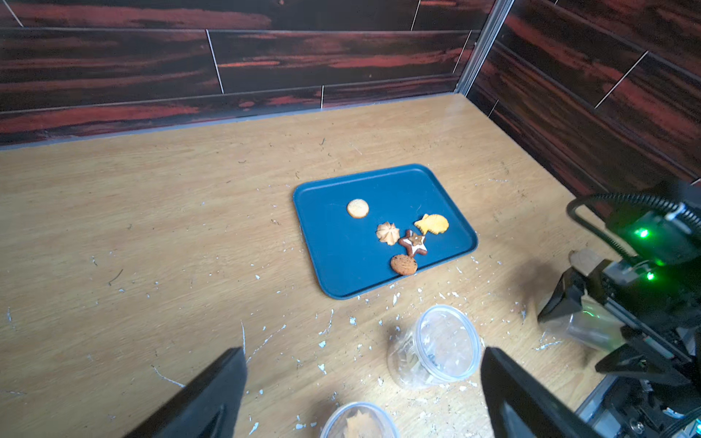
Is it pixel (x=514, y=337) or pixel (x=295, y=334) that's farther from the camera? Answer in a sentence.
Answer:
In terms of distance to the camera, between pixel (x=514, y=337) and pixel (x=295, y=334) the larger belongs to pixel (x=514, y=337).
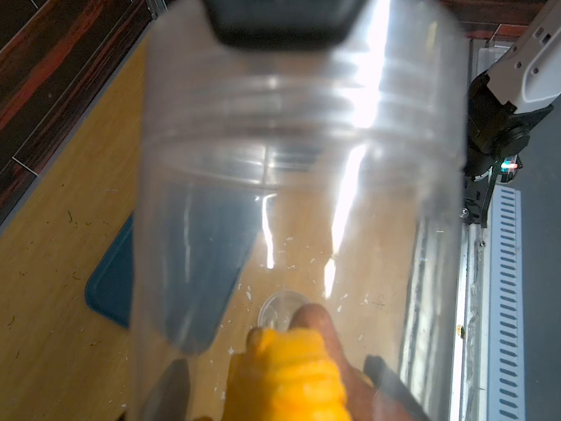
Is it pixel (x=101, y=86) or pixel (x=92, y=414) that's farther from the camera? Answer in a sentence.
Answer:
In terms of distance to the camera, between pixel (x=101, y=86) and pixel (x=92, y=414) the larger belongs to pixel (x=101, y=86).
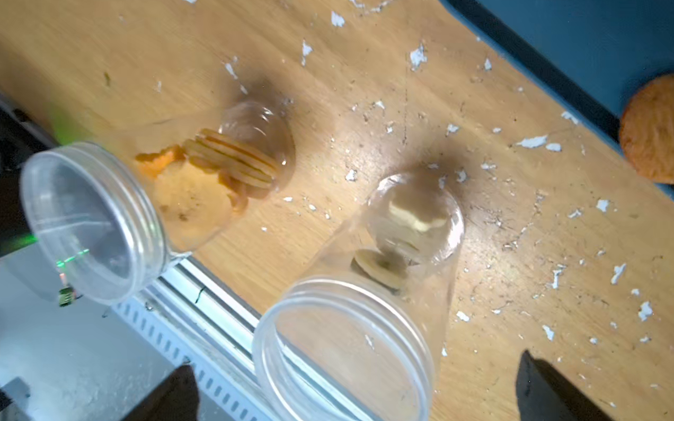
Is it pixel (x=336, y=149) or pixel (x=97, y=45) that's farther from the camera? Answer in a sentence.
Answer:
In terms of distance to the camera, between pixel (x=336, y=149) and pixel (x=97, y=45) the larger belongs to pixel (x=97, y=45).
